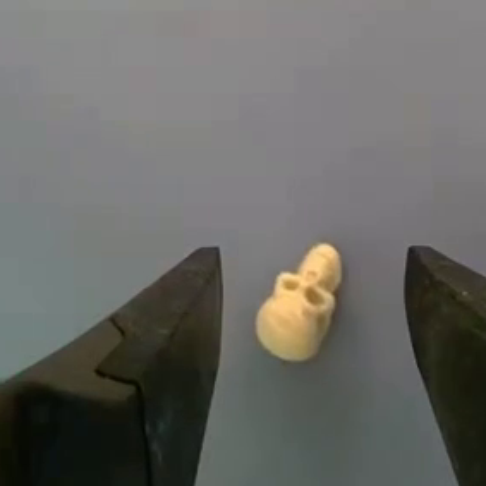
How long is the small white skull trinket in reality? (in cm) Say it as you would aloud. three centimetres
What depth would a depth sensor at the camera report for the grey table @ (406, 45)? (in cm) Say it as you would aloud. thirteen centimetres
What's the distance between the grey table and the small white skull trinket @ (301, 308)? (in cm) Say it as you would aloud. seven centimetres
